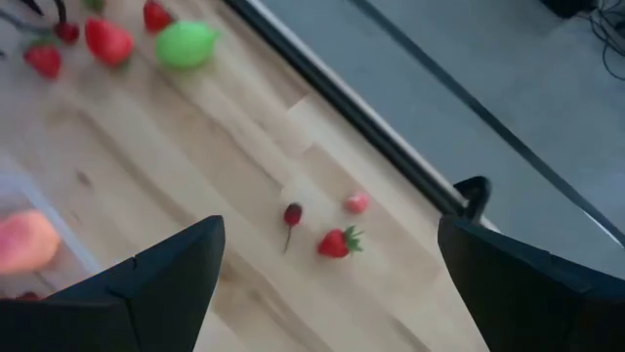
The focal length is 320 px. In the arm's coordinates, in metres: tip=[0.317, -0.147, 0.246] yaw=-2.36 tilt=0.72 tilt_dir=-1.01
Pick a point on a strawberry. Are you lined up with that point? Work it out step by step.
Strawberry: pixel (337, 241)
Where the gripper would land if it went straight down: (276, 269)
Error right in the image ≈ 0.064 m
Error up in the image ≈ 0.030 m
Image right, in the arm's axes = (cos(yaw), sin(yaw)) = (cos(-2.36), sin(-2.36)) = (-0.710, -0.704)
Image up, in the arm's axes = (-sin(yaw), cos(yaw)) = (0.704, -0.710)
Move = error right * image right + error up * image up = 0.064 * (-0.710, -0.704) + 0.030 * (0.704, -0.710) = (-0.024, -0.066) m
Target = tip + move = (0.317, -0.147) + (-0.024, -0.066) = (0.293, -0.213) m
Distance to move = sqrt((-0.024)^2 + (-0.066)^2) = 0.070 m
Lined up (within 0.02 m)? 0.070 >= 0.02, so no
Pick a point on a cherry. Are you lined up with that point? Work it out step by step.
Cherry: pixel (291, 214)
Where the gripper would land if it went straight down: (276, 269)
Error right in the image ≈ 0.013 m
Error up in the image ≈ 0.058 m
Image right, in the arm's axes = (cos(yaw), sin(yaw)) = (cos(-2.36), sin(-2.36)) = (-0.710, -0.704)
Image up, in the arm's axes = (-sin(yaw), cos(yaw)) = (0.704, -0.710)
Move = error right * image right + error up * image up = 0.013 * (-0.710, -0.704) + 0.058 * (0.704, -0.710) = (0.032, -0.050) m
Target = tip + move = (0.317, -0.147) + (0.032, -0.050) = (0.349, -0.197) m
Distance to move = sqrt(0.032^2 + (-0.050)^2) = 0.059 m
Lined up (within 0.02 m)? 0.059 >= 0.02, so no
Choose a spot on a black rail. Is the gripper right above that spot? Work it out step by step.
Black rail: pixel (371, 128)
Where the gripper would land if it went straight down: (276, 269)
Error right in the image ≈ 0.115 m
Error up in the image ≈ 0.179 m
Image right, in the arm's axes = (cos(yaw), sin(yaw)) = (cos(-2.36), sin(-2.36)) = (-0.710, -0.704)
Image up, in the arm's axes = (-sin(yaw), cos(yaw)) = (0.704, -0.710)
Move = error right * image right + error up * image up = 0.115 * (-0.710, -0.704) + 0.179 * (0.704, -0.710) = (0.044, -0.208) m
Target = tip + move = (0.317, -0.147) + (0.044, -0.208) = (0.361, -0.355) m
Distance to move = sqrt(0.044^2 + (-0.208)^2) = 0.213 m
Lined up (within 0.02 m)? 0.213 >= 0.02, so no
